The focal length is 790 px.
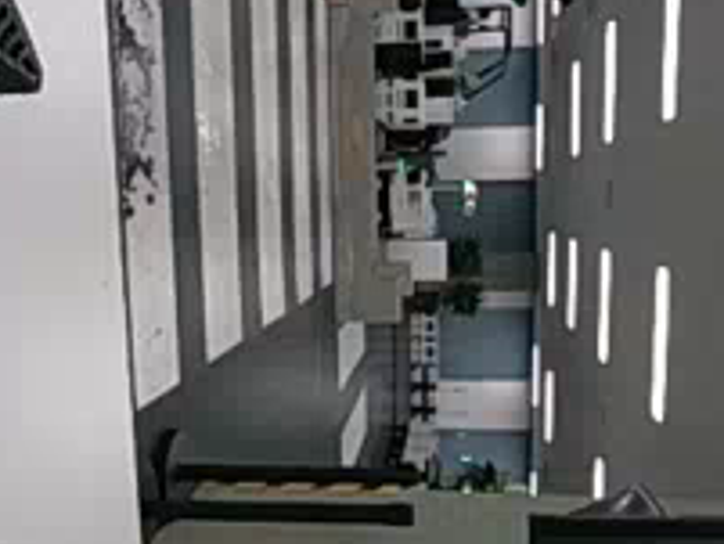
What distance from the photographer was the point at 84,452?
55.2 cm

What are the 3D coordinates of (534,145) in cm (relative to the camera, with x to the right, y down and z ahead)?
(258.2, -188.0, 1199.0)

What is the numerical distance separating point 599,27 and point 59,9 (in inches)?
363.75

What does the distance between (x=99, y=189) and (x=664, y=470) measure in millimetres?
6292

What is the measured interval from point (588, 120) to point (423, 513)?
7.842 metres

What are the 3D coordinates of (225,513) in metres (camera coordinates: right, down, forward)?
(-0.418, 0.736, 2.328)

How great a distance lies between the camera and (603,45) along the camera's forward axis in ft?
28.735

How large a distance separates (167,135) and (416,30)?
22.483 ft

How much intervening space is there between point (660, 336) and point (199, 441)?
14.517 ft

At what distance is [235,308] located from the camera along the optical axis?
142.70 inches

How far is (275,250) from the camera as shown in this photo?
4.487 m

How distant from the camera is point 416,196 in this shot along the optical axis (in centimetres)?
957.7

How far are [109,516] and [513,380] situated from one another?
39.423ft

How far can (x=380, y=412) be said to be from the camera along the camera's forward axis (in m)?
10.383

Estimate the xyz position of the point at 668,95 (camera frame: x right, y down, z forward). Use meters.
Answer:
(2.389, -1.375, 6.286)

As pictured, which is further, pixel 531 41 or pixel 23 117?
pixel 531 41

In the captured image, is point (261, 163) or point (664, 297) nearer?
point (261, 163)

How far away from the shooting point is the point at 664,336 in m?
6.214

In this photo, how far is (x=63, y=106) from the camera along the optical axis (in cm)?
53.2

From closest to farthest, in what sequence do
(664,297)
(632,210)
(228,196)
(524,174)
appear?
(228,196)
(664,297)
(632,210)
(524,174)

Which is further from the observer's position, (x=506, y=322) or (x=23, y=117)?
(x=506, y=322)

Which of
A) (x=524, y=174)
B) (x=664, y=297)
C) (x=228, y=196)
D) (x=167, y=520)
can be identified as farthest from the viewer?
(x=524, y=174)

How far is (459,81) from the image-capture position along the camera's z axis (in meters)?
9.661
